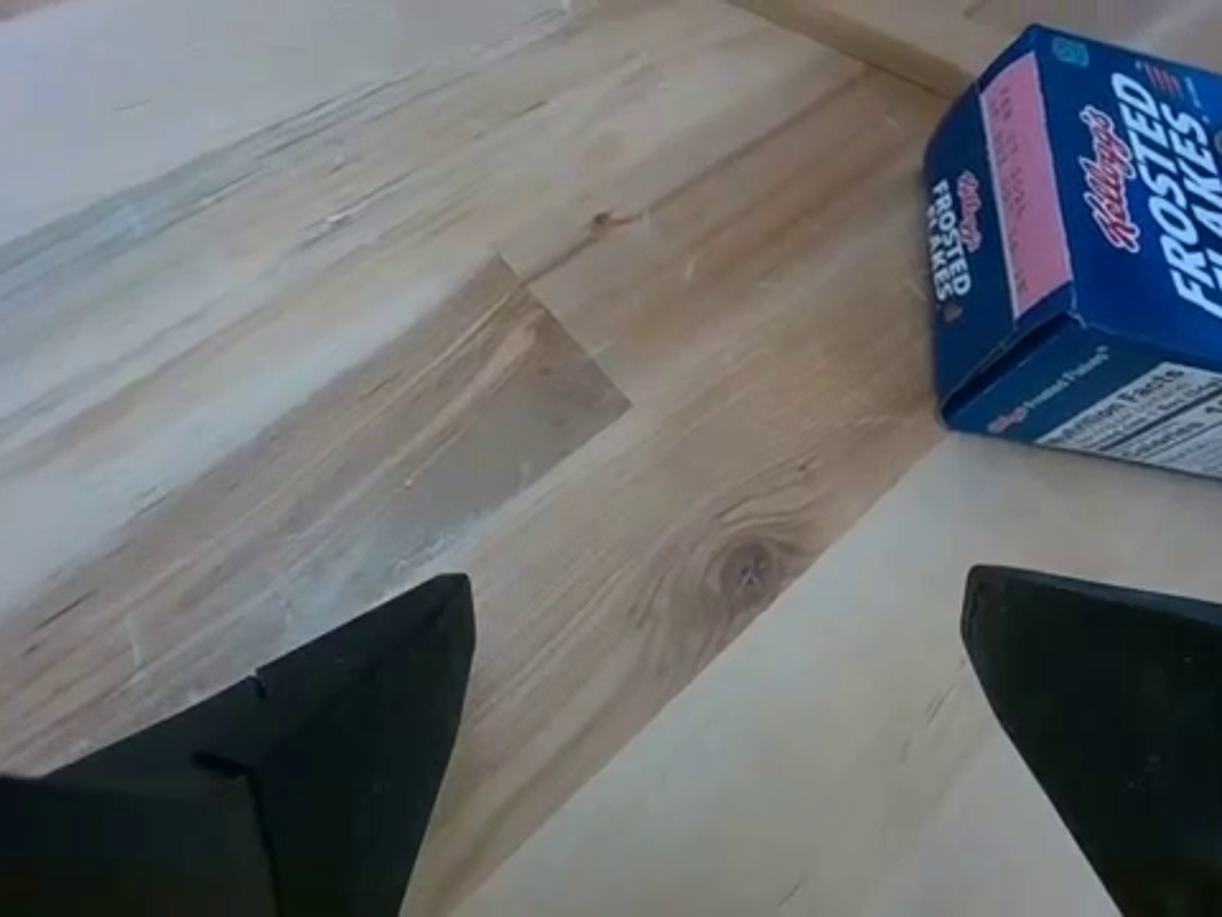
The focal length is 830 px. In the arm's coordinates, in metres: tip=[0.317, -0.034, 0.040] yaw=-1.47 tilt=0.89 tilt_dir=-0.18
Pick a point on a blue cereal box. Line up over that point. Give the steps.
Blue cereal box: at (1190, 225)
Spot straight below the gripper: (636, 672)
Error right in the image ≈ 0.088 m
Error up in the image ≈ 0.075 m
Image right, in the arm's axes = (cos(yaw), sin(yaw)) = (cos(-1.47), sin(-1.47)) = (0.101, -0.995)
Image up, in the arm's axes = (-sin(yaw), cos(yaw)) = (0.995, 0.101)
Move = error right * image right + error up * image up = 0.088 * (0.101, -0.995) + 0.075 * (0.995, 0.101) = (0.084, -0.080) m
Target = tip + move = (0.317, -0.034) + (0.084, -0.080) = (0.401, -0.114) m
Distance to move = sqrt(0.084^2 + (-0.080)^2) = 0.116 m
Lined up before moving (within 0.02 m)? 0.116 >= 0.02, so no
